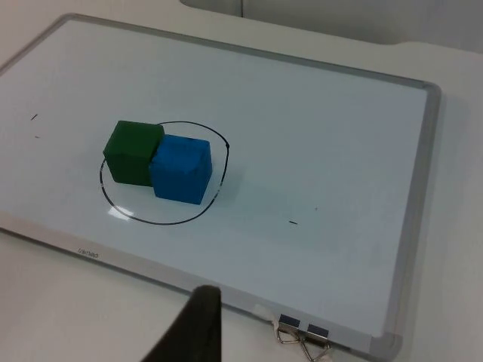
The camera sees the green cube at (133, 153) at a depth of 0.465 metres.
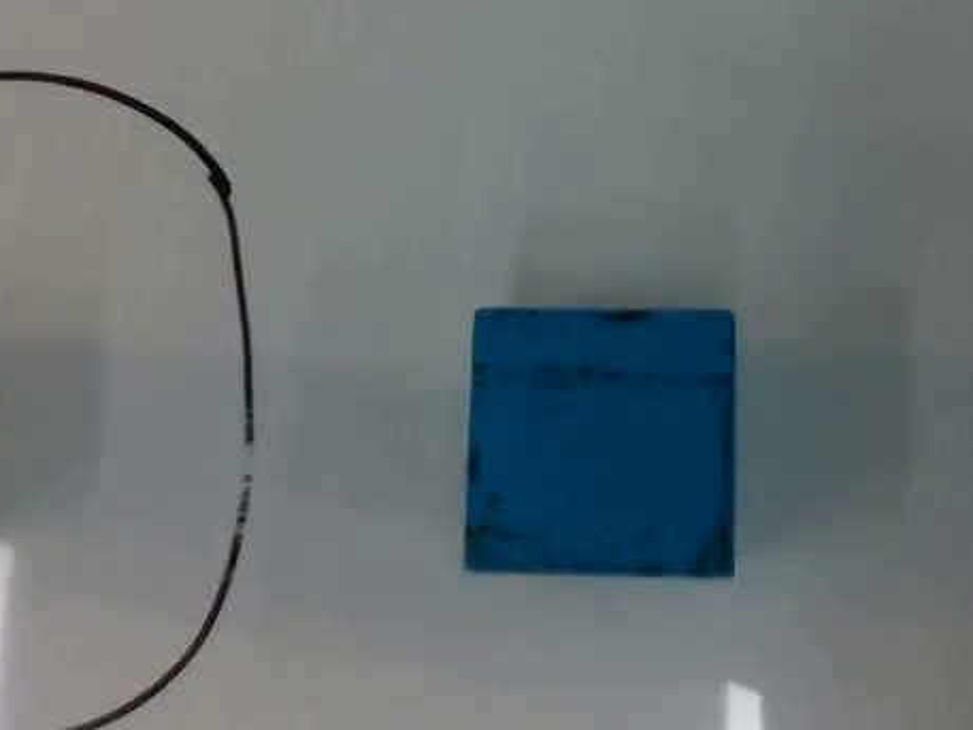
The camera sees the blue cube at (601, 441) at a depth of 0.238 metres.
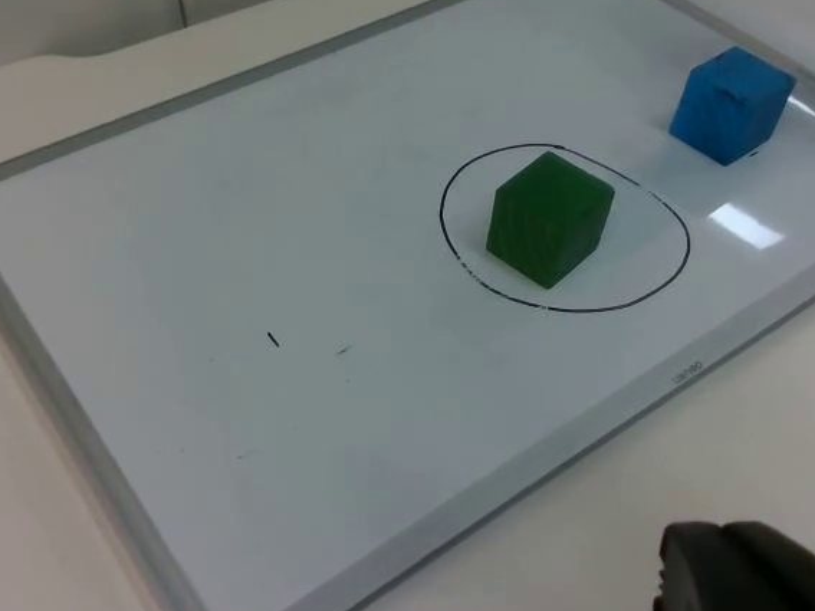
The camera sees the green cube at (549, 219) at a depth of 0.486 metres.
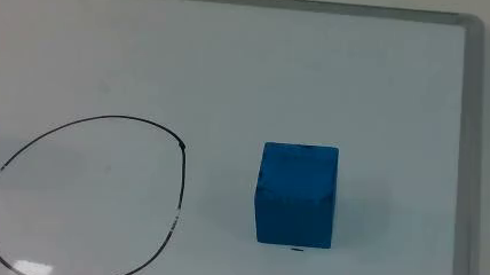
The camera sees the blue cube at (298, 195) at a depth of 0.431 metres.
